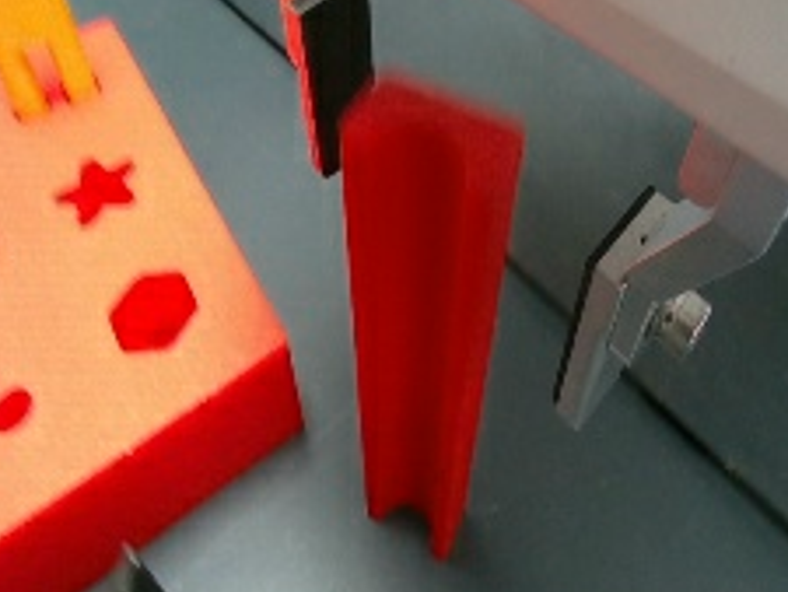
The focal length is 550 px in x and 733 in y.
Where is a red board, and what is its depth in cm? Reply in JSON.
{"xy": [429, 176], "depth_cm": 13.6}
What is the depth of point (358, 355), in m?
0.172
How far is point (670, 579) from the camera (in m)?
0.235
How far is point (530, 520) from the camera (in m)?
0.246
